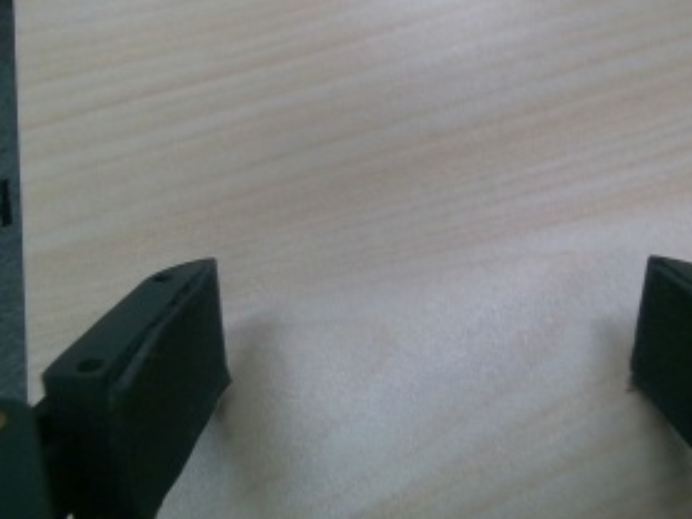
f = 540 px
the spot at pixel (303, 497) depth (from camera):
103 mm.
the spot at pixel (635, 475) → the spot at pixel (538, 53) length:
101 mm.
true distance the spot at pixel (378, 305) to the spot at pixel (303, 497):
40 mm.
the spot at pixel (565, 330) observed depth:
110 mm.
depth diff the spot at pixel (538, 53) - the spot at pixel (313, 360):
23 mm.
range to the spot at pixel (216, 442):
109 mm.
